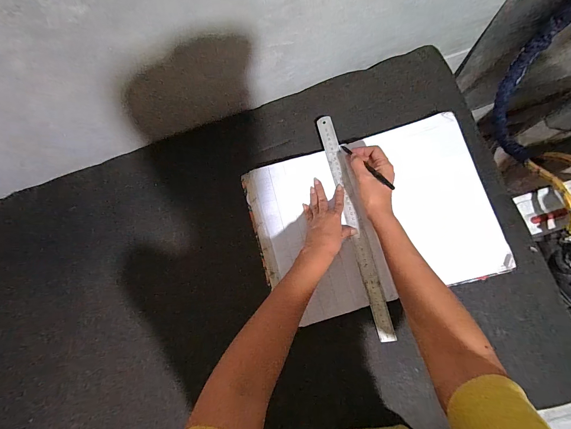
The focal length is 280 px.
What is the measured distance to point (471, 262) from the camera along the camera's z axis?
0.52 metres

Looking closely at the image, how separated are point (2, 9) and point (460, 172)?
67.6cm

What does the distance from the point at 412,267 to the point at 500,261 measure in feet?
0.73

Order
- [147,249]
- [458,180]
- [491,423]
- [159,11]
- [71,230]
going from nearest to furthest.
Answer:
[491,423], [159,11], [458,180], [147,249], [71,230]

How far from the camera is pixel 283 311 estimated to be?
1.157ft

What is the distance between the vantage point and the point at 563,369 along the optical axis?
1.525ft

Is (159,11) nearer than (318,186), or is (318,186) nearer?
(159,11)

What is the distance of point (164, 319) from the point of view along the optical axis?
1.962 ft

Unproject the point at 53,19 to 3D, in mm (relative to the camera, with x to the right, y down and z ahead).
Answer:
(-267, -224, 326)

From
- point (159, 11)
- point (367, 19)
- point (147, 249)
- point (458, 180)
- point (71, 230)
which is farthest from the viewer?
point (71, 230)

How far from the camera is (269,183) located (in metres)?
0.54

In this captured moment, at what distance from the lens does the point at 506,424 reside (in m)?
0.24

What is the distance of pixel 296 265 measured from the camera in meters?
0.42

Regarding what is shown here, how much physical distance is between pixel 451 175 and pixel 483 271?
181 millimetres

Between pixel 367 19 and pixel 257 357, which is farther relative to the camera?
pixel 367 19

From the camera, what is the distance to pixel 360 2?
0.43 meters

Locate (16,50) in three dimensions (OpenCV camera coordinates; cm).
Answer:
(-31.9, -19.4, 33.6)

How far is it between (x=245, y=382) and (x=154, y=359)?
1.220ft

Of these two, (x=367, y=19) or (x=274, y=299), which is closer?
(x=274, y=299)

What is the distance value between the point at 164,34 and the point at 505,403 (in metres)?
0.58

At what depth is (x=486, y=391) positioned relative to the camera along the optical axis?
0.898 ft

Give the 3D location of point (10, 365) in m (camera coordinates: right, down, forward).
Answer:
(-0.619, 0.340, 0.639)

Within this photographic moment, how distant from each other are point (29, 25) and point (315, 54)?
0.40 metres
